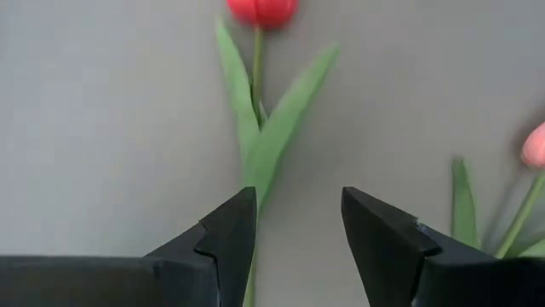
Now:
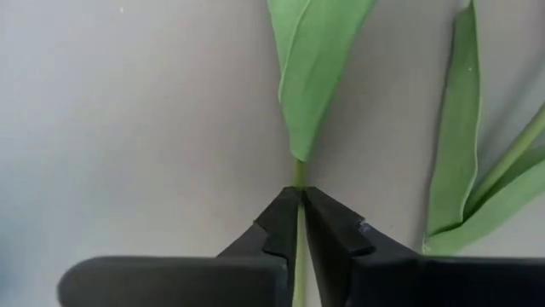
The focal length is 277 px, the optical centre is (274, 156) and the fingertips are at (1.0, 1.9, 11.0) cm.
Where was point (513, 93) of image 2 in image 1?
[500, 202]
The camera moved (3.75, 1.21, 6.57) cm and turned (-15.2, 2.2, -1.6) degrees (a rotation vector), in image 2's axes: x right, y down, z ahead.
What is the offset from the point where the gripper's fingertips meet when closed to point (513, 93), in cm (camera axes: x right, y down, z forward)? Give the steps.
In image 1: (500, 202)
Lens distortion: small
Corrected for the turn = (500, 202) rotated by (15.2, -2.2, 1.6) degrees = (480, 134)
Shift in y = 134 - 93 = 41 px
Pixels from centre = 134 - 156 = -22 px
Depth = (focal length · move down - pixels from centre · move ahead) / shift = (277 · 1.21 - (-22) · 6.57) / 41 = (335.17 - (-144.54)) / 41 = 479.71 / 41 = 11.7 cm
Right of the camera ≈ 10.3 cm
Down from the camera ≈ -2.7 cm
Offset = (right, down, depth) - fingertips = (10.3, -2.7, 11.7) - (1.0, 1.9, 11.0) = (9.3, -4.6, 0.7) cm
Between the fingers? no
